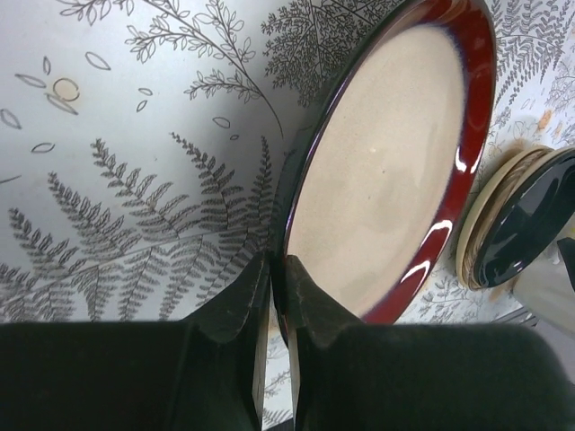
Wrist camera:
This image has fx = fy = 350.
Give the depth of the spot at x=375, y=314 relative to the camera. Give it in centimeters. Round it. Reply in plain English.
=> From the viewpoint of this photo, the spot at x=375, y=314 is 25 cm away.
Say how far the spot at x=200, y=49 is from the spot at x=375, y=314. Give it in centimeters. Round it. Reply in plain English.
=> The straight-line distance between the spot at x=200, y=49 and the spot at x=375, y=314 is 20 cm.
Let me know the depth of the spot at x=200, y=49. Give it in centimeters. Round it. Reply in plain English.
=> The spot at x=200, y=49 is at a depth of 14 cm.
